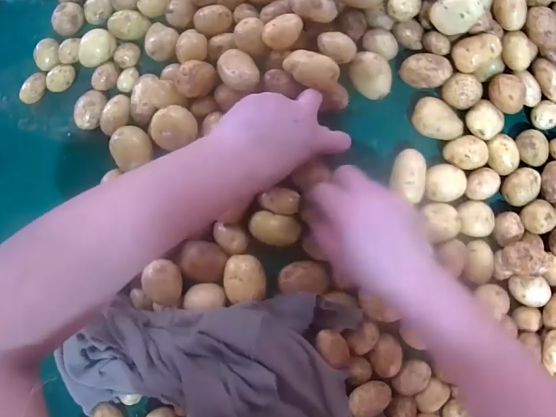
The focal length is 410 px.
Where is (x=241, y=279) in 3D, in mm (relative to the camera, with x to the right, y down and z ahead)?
(-36, 68, 391)

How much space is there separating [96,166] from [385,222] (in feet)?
1.066

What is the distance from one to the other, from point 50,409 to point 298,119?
50.3 cm

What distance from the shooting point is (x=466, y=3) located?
322mm

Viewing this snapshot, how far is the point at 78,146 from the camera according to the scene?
0.437 meters

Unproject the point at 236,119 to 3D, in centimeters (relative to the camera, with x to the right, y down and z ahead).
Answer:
(-3.1, -6.8, 30.4)

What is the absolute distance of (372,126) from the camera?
0.414m

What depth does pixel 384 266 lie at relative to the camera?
0.298 metres

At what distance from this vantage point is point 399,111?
0.408 meters

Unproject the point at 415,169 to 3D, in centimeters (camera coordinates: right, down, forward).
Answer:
(13.3, -4.2, 38.1)

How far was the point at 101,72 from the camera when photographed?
0.406m

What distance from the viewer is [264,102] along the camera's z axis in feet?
1.075

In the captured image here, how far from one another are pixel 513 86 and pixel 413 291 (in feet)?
0.812

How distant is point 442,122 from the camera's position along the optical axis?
38.6cm

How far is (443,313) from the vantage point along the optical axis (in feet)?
0.892
